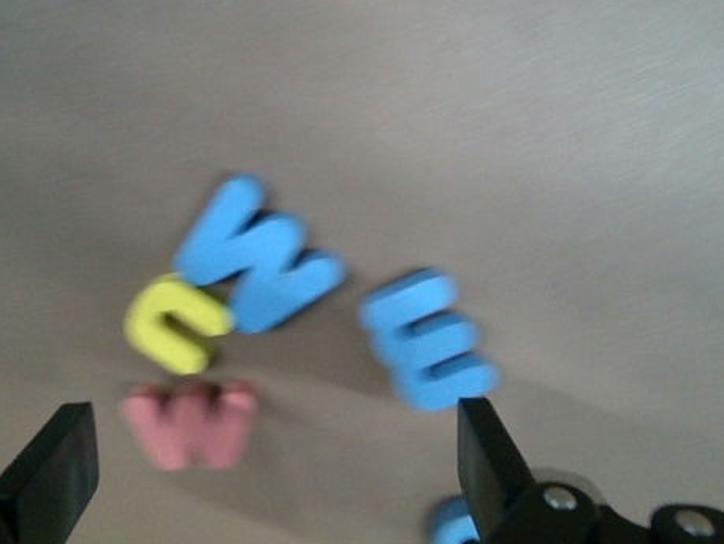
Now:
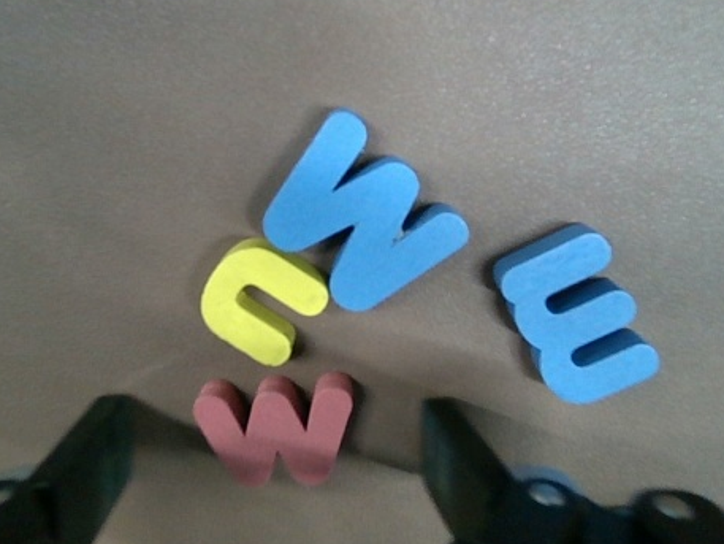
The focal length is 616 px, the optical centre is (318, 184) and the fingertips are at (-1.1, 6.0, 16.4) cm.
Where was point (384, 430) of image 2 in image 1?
[279, 426]
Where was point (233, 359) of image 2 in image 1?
[159, 367]
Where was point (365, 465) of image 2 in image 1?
[263, 454]
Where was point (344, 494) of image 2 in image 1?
[247, 476]
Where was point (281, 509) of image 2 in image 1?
[196, 488]
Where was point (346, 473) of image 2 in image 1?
[249, 460]
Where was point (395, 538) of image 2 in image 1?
[288, 511]
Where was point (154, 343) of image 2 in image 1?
[96, 353]
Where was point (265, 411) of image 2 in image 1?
[183, 410]
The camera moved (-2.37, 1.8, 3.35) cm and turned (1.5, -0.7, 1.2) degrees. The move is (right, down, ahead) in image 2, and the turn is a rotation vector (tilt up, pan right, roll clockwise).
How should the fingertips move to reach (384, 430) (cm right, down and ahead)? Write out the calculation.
Same point in image 1: (279, 426)
Lens distortion: small
With the camera's turn undone = (279, 426) rotated by (-1.5, 0.7, -1.2) degrees = (291, 445)
Shift in x = 291 - 384 = -93 px
Pixels from centre = 291 - 318 = -27 px
Depth = (focal length * move right - pixels from centre * move ahead) / shift = (616 * (-2.37) - (-27) * 3.35) / (-93) = (-1459.92 - (-90.45)) / (-93) = -1369.47 / (-93) = 14.7 cm
Right of the camera = (x - centre x) * depth / focal length = (384 - 318) * 14.7 / 616 = 1.6 cm
Down from the camera = (y - centre y) * depth / focal length = (430 - 184) * 14.7 / 616 = 5.9 cm
From the fingertips = (right, down, depth) - fingertips = (1.6, 5.9, 14.7) - (-1.1, 6.0, 16.4) = (2.7, -0.1, -1.7) cm
Between the fingers? maybe
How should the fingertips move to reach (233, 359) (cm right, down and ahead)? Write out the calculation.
Same point in image 1: (159, 367)
Lens distortion: small
With the camera's turn undone = (159, 367) rotated by (-1.5, 0.7, -1.2) degrees = (170, 387)
Shift in x = 170 - 233 = -63 px
Pixels from centre = 170 - 318 = -148 px
Depth = (focal length * move right - pixels from centre * move ahead) / shift = (616 * (-2.37) - (-148) * 3.35) / (-63) = (-1459.92 - (-495.8)) / (-63) = -964.12 / (-63) = 15.3 cm
Right of the camera = (x - centre x) * depth / focal length = (233 - 318) * 15.3 / 616 = -2.1 cm
Down from the camera = (y - centre y) * depth / focal length = (359 - 184) * 15.3 / 616 = 4.3 cm
From the fingertips = (right, down, depth) - fingertips = (-2.1, 4.3, 15.3) - (-1.1, 6.0, 16.4) = (-1.0, -1.7, -1.1) cm
Between the fingers? maybe
